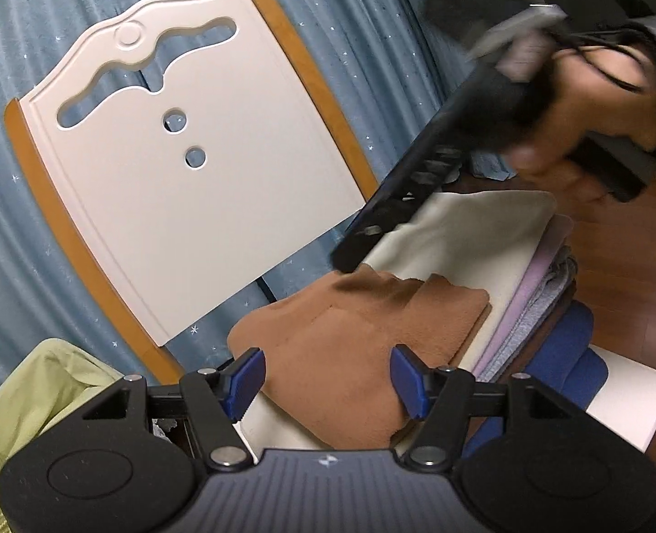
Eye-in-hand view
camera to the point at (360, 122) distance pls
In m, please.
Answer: 1.281 m
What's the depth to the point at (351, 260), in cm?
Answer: 21.0 cm
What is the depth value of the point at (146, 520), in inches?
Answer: 1.4 in
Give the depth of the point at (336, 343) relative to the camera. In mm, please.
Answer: 177 mm
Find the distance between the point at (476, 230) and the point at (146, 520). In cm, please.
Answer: 23.3 cm
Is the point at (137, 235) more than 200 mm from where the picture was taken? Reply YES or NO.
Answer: YES
